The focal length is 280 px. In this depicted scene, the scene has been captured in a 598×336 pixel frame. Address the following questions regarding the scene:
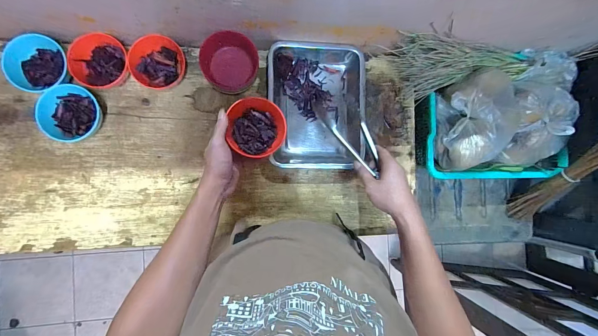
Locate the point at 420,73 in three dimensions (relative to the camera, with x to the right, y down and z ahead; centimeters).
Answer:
(27.6, -21.5, 64.7)

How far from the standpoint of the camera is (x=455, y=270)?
1330 mm

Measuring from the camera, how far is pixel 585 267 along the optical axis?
1.23 metres

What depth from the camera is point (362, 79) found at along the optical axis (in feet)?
2.15

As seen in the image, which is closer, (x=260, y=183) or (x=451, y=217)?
(x=260, y=183)

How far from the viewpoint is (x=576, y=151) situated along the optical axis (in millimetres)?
720

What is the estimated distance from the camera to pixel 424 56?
2.057 feet

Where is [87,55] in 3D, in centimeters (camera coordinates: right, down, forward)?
(-44.3, -23.6, 59.5)

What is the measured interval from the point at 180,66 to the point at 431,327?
2.191ft

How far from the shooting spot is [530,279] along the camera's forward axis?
1.45m

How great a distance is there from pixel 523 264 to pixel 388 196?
151.1 cm

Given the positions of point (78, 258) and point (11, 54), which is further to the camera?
point (78, 258)

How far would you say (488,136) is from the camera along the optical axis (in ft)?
2.01

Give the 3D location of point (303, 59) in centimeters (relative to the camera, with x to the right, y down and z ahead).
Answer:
(1.0, -25.5, 66.9)

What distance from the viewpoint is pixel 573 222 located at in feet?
2.45

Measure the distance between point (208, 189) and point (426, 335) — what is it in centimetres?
38.4

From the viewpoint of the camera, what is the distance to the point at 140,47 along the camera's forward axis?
58.9 centimetres

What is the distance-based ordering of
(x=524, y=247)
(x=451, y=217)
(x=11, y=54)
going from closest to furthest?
(x=11, y=54) < (x=451, y=217) < (x=524, y=247)

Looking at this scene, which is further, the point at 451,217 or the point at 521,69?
the point at 451,217

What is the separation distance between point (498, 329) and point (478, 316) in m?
0.08

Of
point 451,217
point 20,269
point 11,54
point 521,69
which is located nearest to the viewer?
point 11,54

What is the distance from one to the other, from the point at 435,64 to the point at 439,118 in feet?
0.40

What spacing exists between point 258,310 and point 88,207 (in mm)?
525
